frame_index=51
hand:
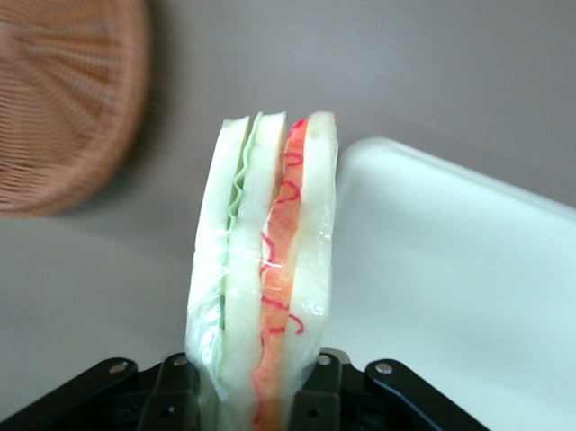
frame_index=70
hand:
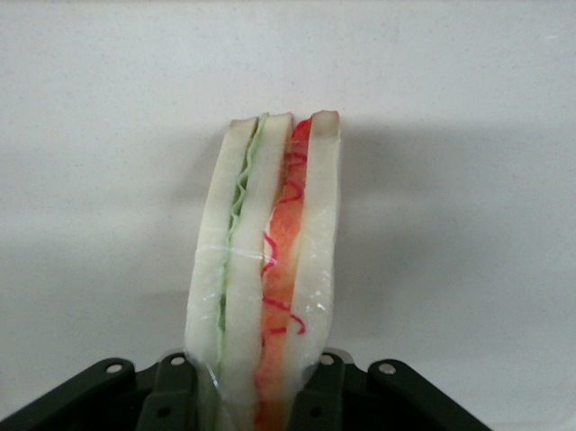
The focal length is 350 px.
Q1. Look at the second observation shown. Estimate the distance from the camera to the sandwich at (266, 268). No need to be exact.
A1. Approximately 106 millimeters.

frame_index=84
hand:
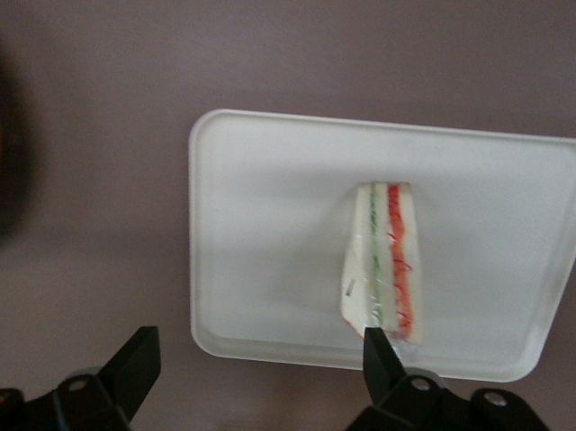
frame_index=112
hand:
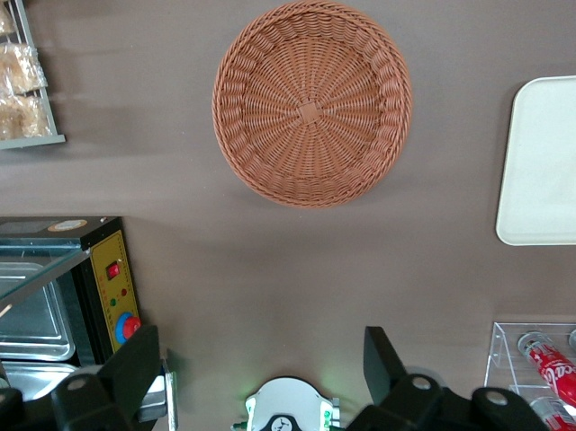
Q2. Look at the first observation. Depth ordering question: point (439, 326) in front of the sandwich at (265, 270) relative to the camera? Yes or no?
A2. No.

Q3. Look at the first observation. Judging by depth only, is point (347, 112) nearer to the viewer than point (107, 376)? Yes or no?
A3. No.

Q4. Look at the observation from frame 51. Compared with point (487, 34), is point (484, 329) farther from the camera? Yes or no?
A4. Yes.

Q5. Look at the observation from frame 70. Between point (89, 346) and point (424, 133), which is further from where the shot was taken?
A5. Point (89, 346).

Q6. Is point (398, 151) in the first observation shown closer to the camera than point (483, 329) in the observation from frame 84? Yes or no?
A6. Yes.

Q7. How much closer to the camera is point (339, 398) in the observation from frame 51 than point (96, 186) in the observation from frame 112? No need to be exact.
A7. 553 millimeters.

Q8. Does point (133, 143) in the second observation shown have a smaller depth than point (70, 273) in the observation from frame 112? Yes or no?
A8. Yes.

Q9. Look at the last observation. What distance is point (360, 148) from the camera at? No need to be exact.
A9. Approximately 558 millimeters.

